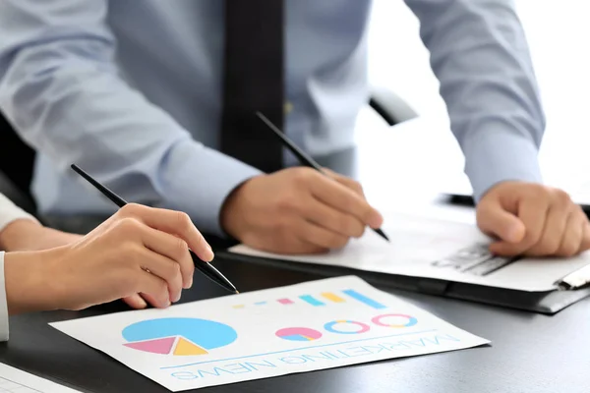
From where the picture was taken, the white paper document located at (269, 332) is about 1.1 metres away.
From where the picture was taken, the ballpoint pen located at (302, 156) is about 1.4 metres away.
The longest measurement of the ballpoint pen located at (302, 156) is around 0.2 metres.
The real-world distance between the ballpoint pen located at (302, 156) and the white paper document located at (269, 332) is approximately 0.3 metres.
